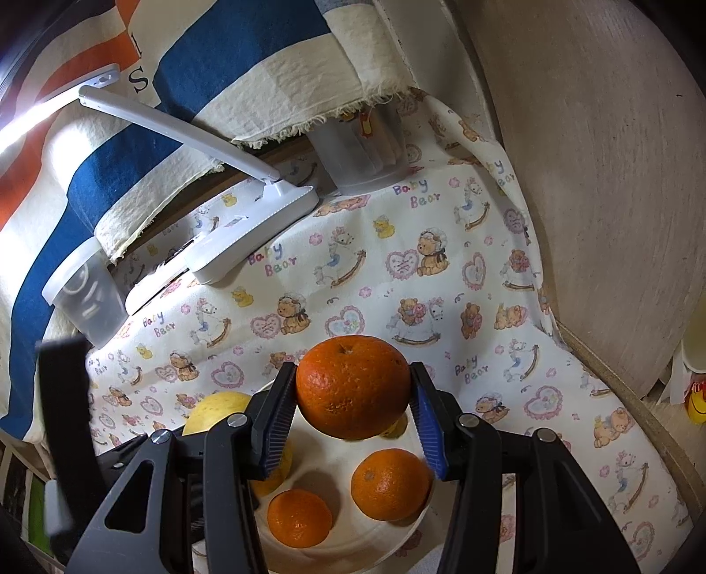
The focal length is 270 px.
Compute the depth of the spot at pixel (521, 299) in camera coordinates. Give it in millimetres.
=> 246mm
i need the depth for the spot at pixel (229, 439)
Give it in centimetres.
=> 6.5cm
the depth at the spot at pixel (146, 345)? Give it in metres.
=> 0.212m
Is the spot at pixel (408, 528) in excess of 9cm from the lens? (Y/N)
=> Y
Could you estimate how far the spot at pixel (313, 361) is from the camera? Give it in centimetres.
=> 10.3cm
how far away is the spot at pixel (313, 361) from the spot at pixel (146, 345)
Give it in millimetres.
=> 222mm
